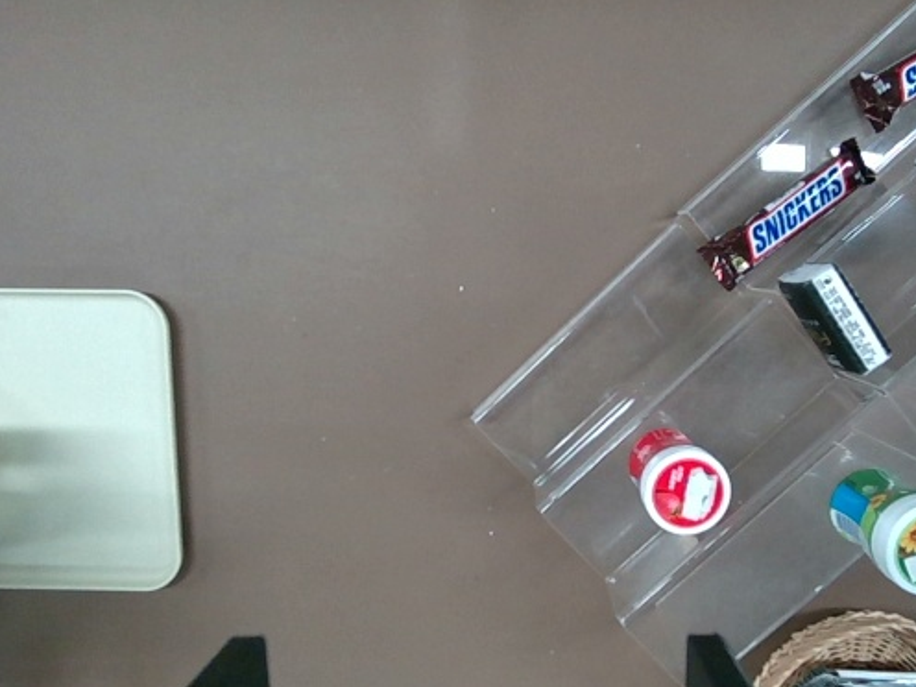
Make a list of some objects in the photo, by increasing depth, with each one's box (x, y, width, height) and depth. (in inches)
- small black box: [777, 264, 113, 111], 17.1 in
- chocolate bar: [698, 139, 177, 151], 20.0 in

